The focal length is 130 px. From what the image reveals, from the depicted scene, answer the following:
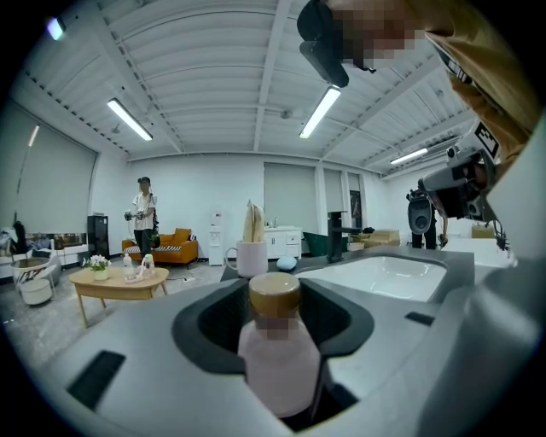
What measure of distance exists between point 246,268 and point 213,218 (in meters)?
2.576

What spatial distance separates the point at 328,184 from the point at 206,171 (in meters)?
3.395

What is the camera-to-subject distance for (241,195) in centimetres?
297.1

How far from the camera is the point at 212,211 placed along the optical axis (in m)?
2.619

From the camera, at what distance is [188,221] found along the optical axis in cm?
269.1

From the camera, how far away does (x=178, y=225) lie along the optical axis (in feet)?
8.637

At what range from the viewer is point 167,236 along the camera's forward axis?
2.405 meters

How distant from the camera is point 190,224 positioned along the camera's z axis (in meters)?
2.697

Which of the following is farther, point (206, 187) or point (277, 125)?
point (206, 187)

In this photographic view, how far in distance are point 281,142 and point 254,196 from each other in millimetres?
1453

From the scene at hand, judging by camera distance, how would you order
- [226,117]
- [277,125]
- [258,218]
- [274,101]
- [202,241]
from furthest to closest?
[202,241] > [277,125] > [226,117] > [274,101] > [258,218]

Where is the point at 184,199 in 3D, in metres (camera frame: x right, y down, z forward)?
(-2.082, -0.417, 2.684)

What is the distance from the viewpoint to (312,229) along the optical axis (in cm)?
345.2

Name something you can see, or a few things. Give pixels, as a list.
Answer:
- bottle (277, 358)

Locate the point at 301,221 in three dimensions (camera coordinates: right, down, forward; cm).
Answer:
(76.5, 12.2, 338.1)

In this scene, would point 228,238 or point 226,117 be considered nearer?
point 226,117

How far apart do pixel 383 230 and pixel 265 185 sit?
9.891 feet

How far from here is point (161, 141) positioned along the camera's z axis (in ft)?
7.155
